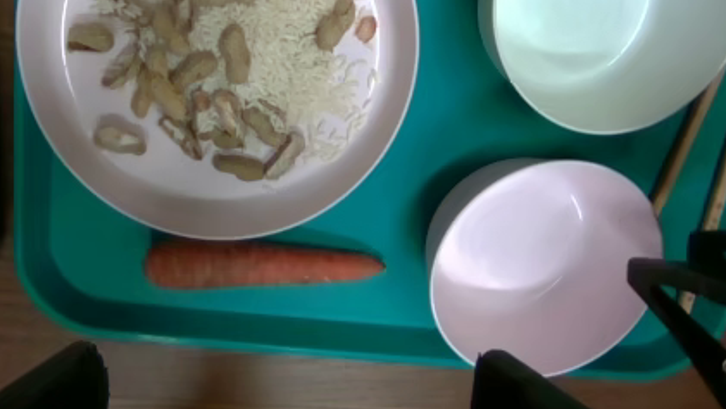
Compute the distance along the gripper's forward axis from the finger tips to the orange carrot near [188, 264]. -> 16.4 centimetres
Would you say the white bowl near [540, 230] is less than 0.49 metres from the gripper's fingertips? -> yes
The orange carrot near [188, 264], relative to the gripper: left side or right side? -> left
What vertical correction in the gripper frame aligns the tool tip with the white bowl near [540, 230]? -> down: 9.6 centimetres
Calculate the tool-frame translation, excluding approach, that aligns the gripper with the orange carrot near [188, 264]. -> left: 5.1 centimetres, down: 9.4 centimetres
